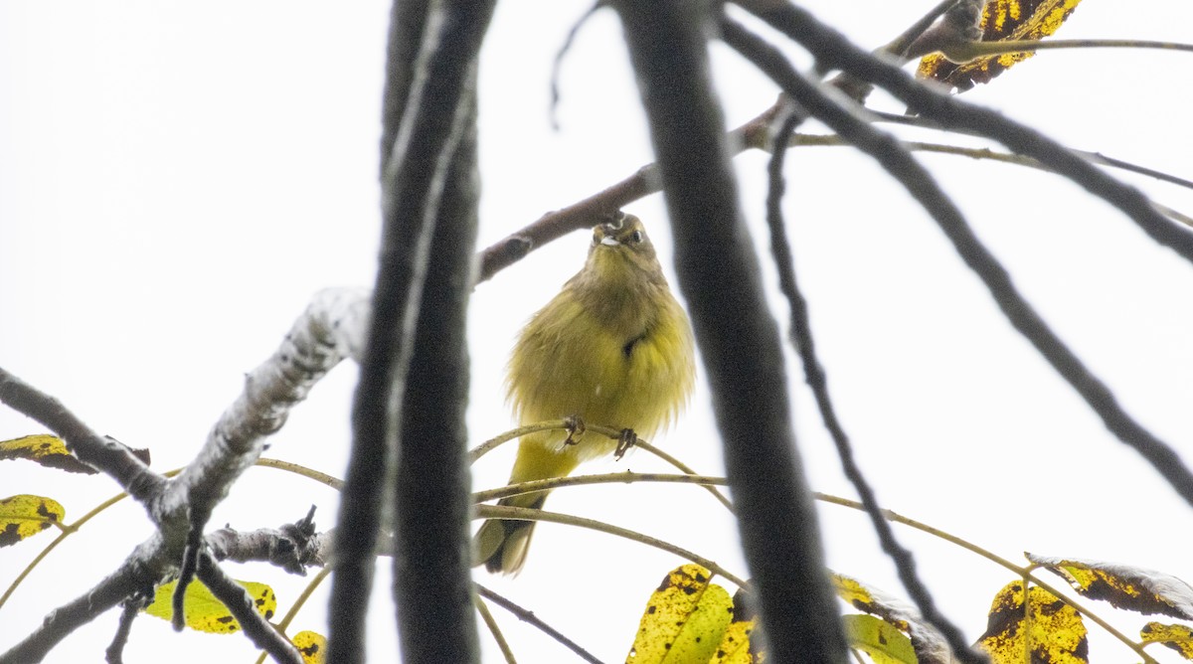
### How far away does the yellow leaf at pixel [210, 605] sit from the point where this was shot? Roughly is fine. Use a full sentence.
Seen from the camera, the yellow leaf at pixel [210, 605] lies at a depth of 54 centimeters.

